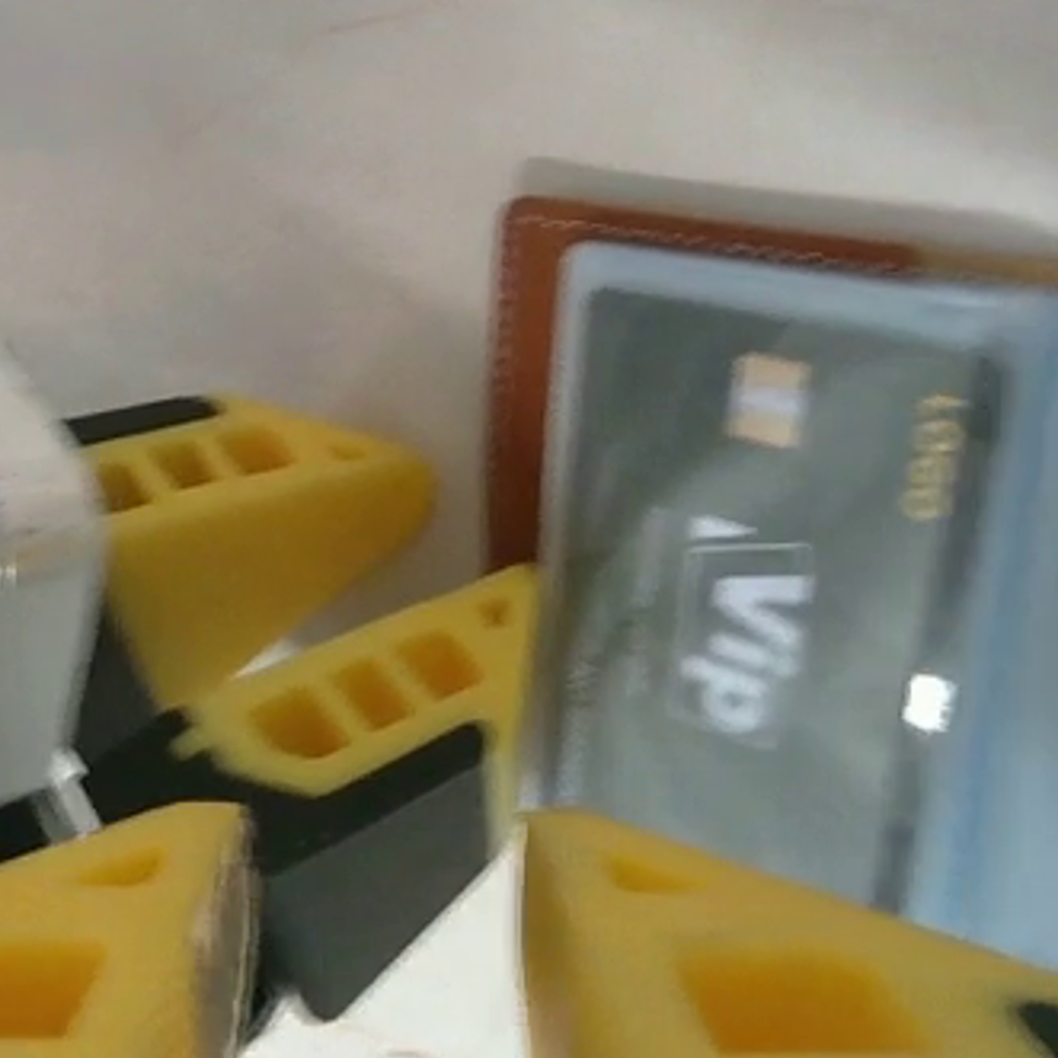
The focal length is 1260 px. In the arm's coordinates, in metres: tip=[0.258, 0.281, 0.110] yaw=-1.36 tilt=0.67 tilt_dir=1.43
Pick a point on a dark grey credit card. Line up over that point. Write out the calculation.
Dark grey credit card: pixel (775, 474)
Going straight down, the gripper lands at: (785, 544)
Offset right in the picture ≈ -0.002 m
Offset up in the picture ≈ 0.009 m
Picture right, in the arm's axes = (cos(yaw), sin(yaw)) = (cos(-1.36), sin(-1.36)) = (0.209, -0.978)
Picture up, in the arm's axes = (-sin(yaw), cos(yaw)) = (0.978, 0.209)
Move = offset right * picture right + offset up * picture up = -0.002 * (0.209, -0.978) + 0.009 * (0.978, 0.209) = (0.008, 0.004) m
Goal = tip + move = (0.258, 0.281) + (0.008, 0.004) = (0.266, 0.285) m
Length of the move = sqrt(0.008^2 + 0.004^2) = 0.009 m
Lined up before the move (within 0.02 m)? 0.009 < 0.02, so yes
